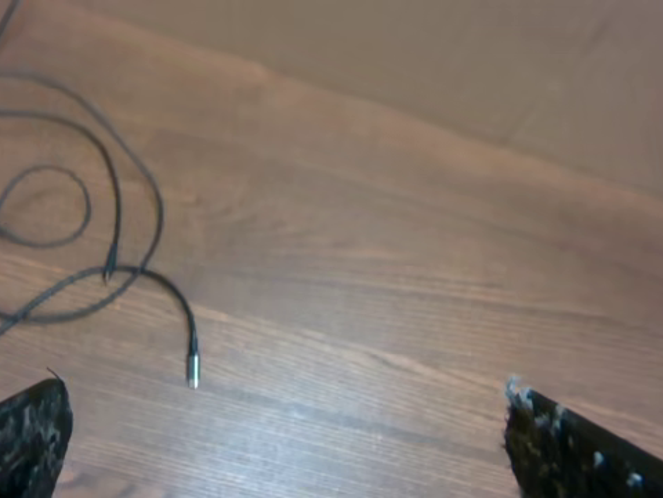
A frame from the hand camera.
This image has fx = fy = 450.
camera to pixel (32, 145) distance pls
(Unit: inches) It's about 17.9 inches away.
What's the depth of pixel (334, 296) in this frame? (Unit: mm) 479 millimeters from the camera.
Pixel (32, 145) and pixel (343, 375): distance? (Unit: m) About 0.407 meters apart.
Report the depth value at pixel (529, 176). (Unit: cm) About 68.0 centimeters.
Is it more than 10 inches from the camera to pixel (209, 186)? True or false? true
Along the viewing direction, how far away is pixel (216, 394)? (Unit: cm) 39.4 centimeters or so.
